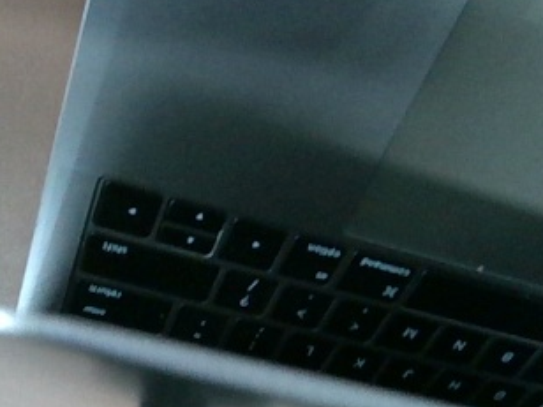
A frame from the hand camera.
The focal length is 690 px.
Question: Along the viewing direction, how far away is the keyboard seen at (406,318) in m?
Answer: 0.226 metres

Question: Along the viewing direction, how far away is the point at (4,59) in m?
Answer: 0.166 metres

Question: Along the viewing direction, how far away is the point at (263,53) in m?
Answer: 0.170 metres

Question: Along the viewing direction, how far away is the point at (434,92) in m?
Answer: 0.180 metres

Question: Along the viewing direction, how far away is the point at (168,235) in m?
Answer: 0.198 metres

